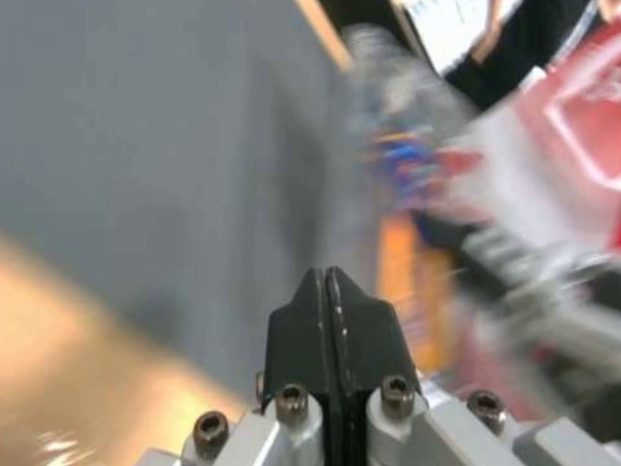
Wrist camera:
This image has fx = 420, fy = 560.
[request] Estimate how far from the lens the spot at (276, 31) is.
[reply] approx. 0.368 m
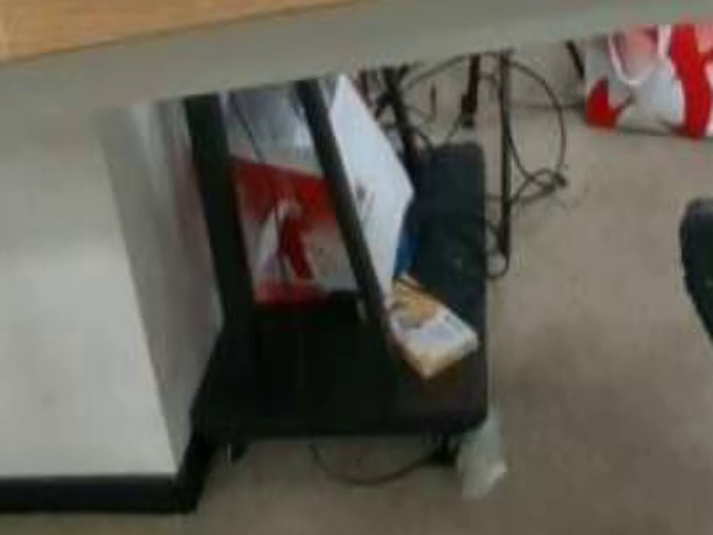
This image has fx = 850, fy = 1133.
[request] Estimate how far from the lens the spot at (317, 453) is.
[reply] approx. 1.255 m
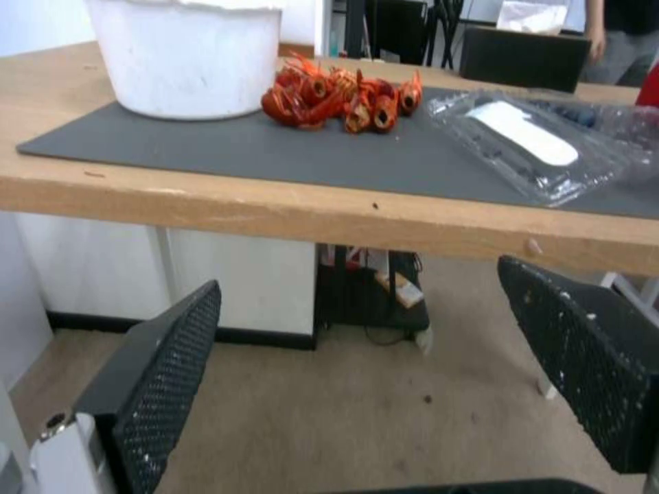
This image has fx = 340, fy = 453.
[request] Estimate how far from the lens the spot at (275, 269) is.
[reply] approx. 1.070 m
